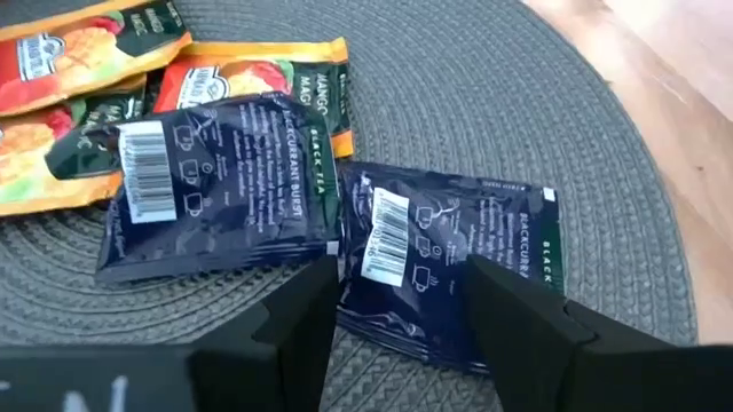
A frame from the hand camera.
* **sensor-to-surface at 420,318 distance:** 10.2 cm
* **3D distance between the dark blue sachet at 446,258 and the surface at 662,226:** 8.0 cm
* **larger camera distance the dark blue sachet at 446,258 or the surface at 617,137:** the surface at 617,137
